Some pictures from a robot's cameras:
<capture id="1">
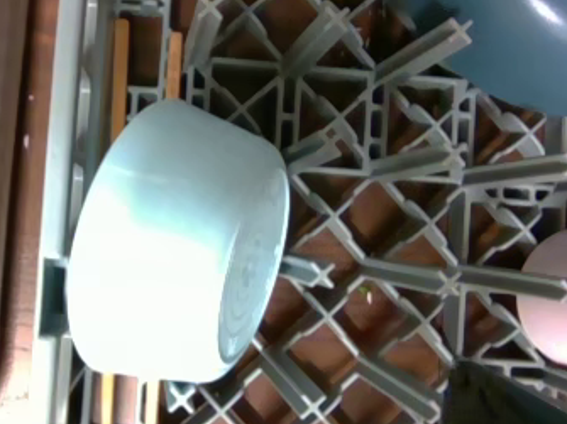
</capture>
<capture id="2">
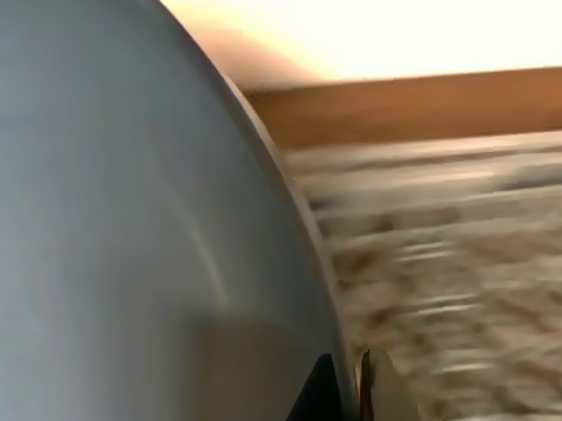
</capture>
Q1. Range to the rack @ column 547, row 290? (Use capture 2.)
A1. 17.3 inches.

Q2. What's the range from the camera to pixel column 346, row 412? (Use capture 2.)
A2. About 2.9 inches from the camera.

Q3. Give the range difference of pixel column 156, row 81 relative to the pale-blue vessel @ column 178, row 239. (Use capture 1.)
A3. It's 4.5 inches deeper.

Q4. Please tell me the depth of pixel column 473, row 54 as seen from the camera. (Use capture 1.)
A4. Its depth is about 10.6 inches.

